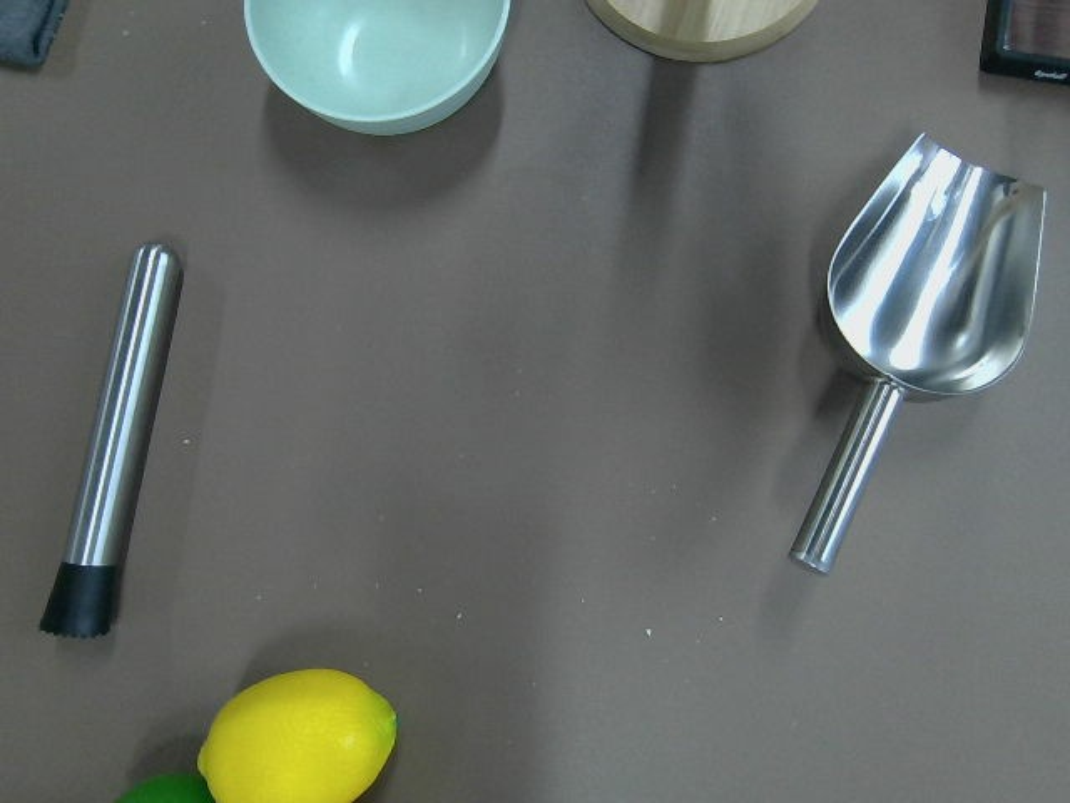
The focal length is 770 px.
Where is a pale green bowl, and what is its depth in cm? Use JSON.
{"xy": [378, 59], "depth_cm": 43.4}
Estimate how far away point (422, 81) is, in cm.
43.2
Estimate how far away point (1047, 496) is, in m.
0.391
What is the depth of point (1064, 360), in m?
0.399
